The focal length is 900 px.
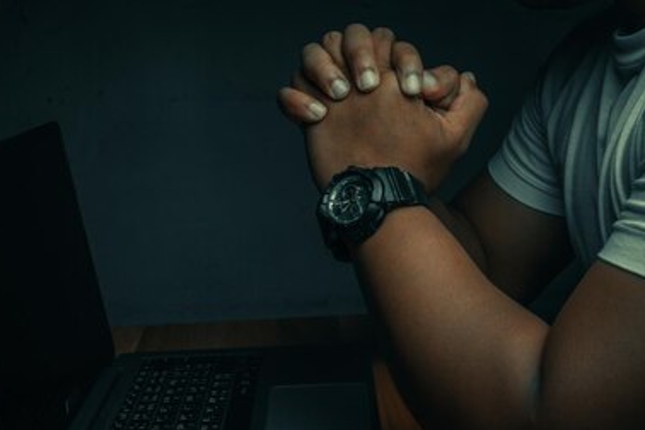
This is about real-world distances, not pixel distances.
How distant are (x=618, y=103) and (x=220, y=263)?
2.75 ft

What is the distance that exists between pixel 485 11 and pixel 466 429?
0.93m

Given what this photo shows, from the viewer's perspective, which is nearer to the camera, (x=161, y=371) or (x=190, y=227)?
(x=161, y=371)

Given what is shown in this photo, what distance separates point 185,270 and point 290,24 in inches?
18.2

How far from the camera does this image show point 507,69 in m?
1.52

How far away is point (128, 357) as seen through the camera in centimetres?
114

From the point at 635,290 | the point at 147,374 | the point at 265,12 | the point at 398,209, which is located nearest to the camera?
the point at 635,290

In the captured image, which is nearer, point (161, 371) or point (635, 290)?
point (635, 290)

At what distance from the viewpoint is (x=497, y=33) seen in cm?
151

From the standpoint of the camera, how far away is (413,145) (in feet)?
3.02

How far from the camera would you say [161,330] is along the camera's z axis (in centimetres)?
130

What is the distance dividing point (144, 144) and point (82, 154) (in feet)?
0.34

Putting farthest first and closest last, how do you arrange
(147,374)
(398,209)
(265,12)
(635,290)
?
(265,12) → (147,374) → (398,209) → (635,290)

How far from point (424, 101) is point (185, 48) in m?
0.65

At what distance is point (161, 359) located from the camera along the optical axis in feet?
3.65

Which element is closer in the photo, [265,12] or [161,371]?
[161,371]

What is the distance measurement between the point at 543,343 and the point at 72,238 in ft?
2.07

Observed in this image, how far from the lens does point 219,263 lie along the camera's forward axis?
1594mm

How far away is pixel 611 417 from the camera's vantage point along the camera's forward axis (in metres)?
0.66

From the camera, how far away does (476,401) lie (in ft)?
2.40

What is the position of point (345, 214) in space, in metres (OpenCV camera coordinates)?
(0.02, 0.00, 0.84)

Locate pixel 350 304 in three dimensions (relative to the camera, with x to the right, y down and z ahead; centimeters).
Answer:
(5, 16, 162)

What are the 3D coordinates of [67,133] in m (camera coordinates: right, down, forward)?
(-0.43, -0.14, 1.54)
